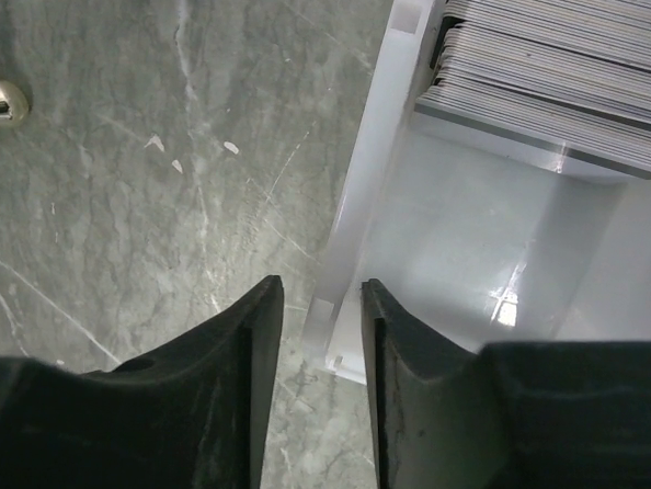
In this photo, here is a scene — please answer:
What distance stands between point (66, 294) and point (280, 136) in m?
0.17

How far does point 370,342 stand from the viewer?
11.9 centimetres

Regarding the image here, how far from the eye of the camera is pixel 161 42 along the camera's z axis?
0.20m

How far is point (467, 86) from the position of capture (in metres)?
0.13

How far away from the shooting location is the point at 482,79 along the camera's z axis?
0.13m

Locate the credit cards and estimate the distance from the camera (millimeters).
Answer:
(560,65), 125 millimeters

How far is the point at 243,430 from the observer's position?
99mm

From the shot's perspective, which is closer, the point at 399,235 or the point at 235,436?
the point at 235,436

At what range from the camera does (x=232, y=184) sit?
219 millimetres

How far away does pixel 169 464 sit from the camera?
0.06 metres

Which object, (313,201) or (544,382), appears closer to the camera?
(544,382)

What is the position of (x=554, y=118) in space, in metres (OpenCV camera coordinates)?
(0.072, -0.040, 0.132)

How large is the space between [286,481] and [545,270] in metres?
0.20

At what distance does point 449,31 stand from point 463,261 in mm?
110

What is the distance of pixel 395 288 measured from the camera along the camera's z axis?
219 mm

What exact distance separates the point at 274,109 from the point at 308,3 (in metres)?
0.05

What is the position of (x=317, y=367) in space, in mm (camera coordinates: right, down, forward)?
(-4, 69, 242)

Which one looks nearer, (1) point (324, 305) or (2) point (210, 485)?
(2) point (210, 485)
